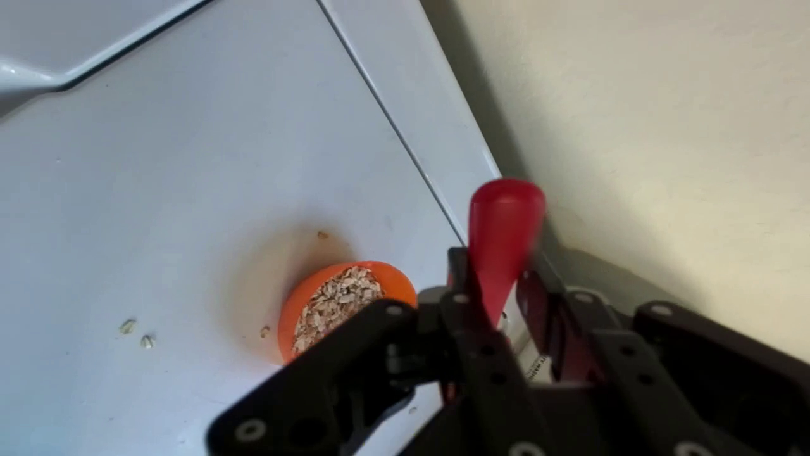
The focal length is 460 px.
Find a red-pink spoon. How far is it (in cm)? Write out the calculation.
Location: (507, 204)
Edges: (468, 242), (527, 259)
Apparent span = √((527 − 468)² + (259 − 242)²) = 61 px
Real span ≈ 2.0 cm
Distance = focal length × real span ÷ apparent span = 460 × 2.0 ÷ 61 = 15.1 cm
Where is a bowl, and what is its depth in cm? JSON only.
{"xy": [395, 284], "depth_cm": 39.9}
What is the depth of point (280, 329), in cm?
35.6
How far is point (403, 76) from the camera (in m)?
0.406
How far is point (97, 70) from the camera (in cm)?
27.7
